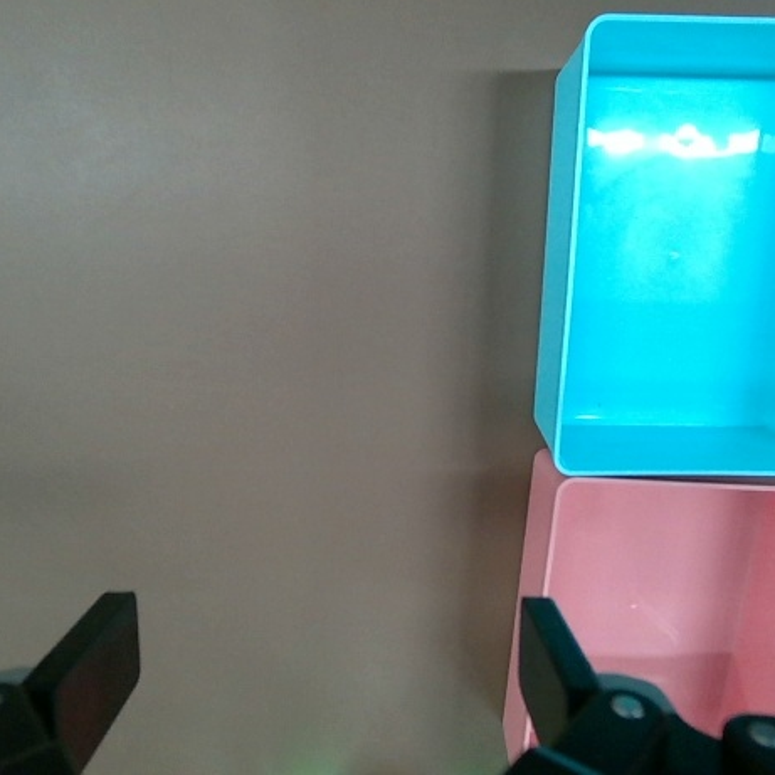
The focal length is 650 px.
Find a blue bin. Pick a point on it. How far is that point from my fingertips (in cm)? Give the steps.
Where the fingertips would meet: pixel (334, 611), depth ~ 16.4 cm
Blue bin: pixel (733, 152), depth ~ 54.3 cm
Ahead = object depth - fingertip depth = 54.3 - 16.4 = 37.9 cm
Right of the fingertips ~ 31.1 cm
Down from the fingertips ~ -24.7 cm
Distance = sqrt(ahead**2 + right**2 + down**2) = sqrt(37.9**2 + 31.1**2 + (-24.7)**2) = 54.9 cm
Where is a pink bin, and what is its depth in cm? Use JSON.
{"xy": [693, 589], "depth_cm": 62.4}
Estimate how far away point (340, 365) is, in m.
0.574
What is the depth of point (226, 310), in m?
0.562
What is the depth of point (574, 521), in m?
0.606
